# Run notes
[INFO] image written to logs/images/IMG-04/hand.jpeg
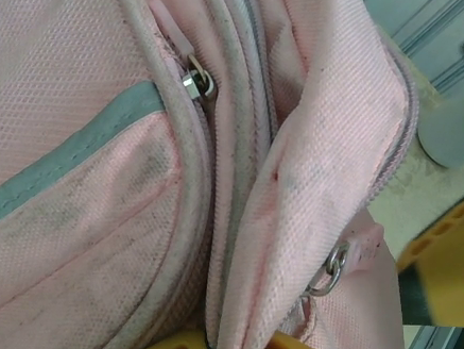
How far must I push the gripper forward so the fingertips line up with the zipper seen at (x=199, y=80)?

0.9 inches

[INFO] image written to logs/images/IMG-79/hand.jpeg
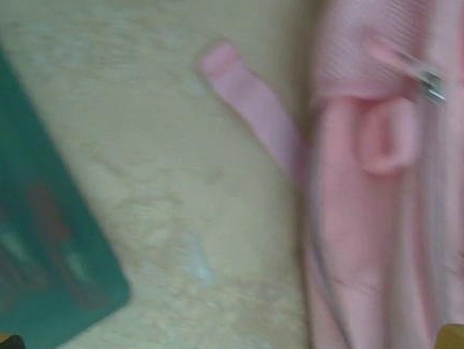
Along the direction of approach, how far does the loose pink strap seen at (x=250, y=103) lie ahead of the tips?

7.1 inches

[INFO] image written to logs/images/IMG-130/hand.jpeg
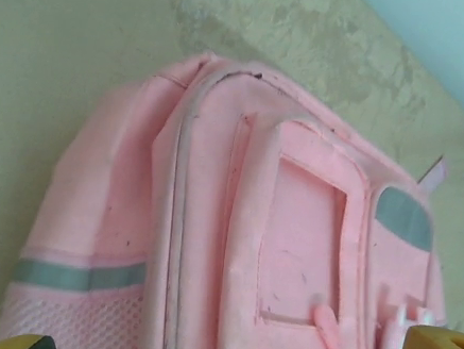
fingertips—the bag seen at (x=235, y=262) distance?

3.2 inches

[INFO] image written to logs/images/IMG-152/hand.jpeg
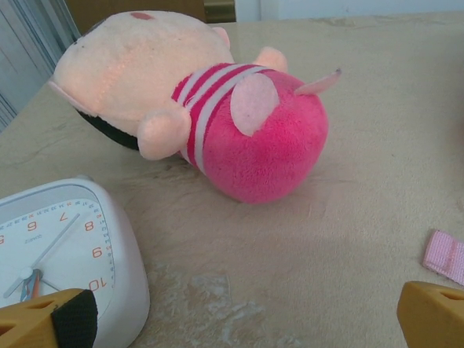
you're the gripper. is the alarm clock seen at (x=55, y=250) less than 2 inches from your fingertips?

no

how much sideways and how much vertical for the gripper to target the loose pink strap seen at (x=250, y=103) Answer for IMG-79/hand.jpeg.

right: 0.7 inches and up: 0.5 inches

